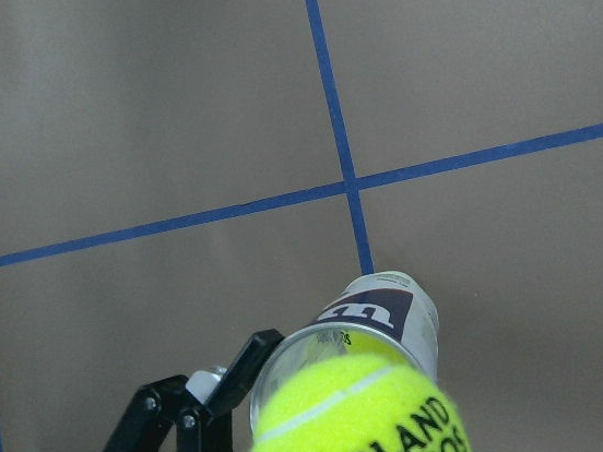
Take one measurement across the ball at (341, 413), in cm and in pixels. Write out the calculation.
Physical size ≈ 5.0 cm
Endpoints: (259, 413), (457, 413)
Size in pixels = 457 - 259 = 198 px
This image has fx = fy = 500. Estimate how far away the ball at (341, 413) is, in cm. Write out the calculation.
Depth = focal length * physical size / size in pixels = 500 * 5.0 / 198 = 12.6 cm
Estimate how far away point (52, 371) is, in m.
0.49
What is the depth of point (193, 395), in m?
0.20
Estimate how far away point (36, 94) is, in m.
0.49
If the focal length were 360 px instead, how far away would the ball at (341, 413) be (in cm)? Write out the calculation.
Depth = focal length * physical size / size in pixels = 360 * 5.0 / 198 = 9.1 cm
